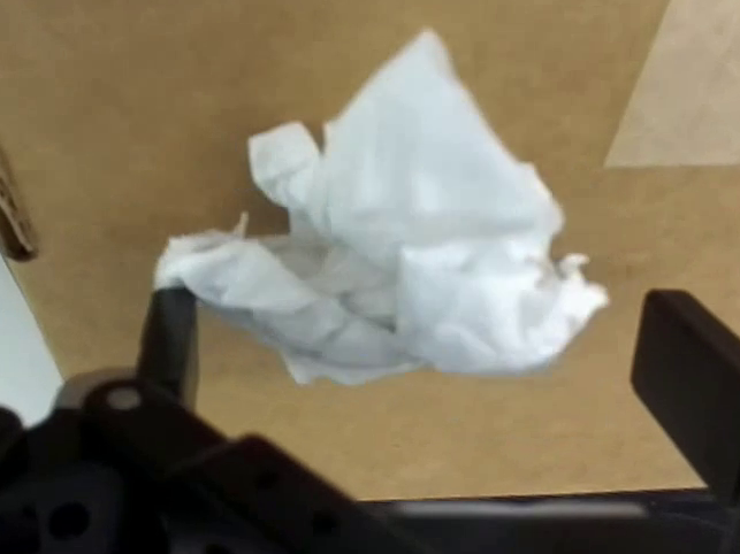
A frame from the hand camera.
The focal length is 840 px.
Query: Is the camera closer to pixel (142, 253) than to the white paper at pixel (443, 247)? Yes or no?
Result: no
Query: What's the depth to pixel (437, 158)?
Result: 144 mm
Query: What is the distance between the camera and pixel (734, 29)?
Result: 141 mm
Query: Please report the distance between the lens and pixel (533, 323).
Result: 148 mm
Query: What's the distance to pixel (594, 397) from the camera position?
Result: 235 mm
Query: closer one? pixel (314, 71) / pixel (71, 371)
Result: pixel (314, 71)
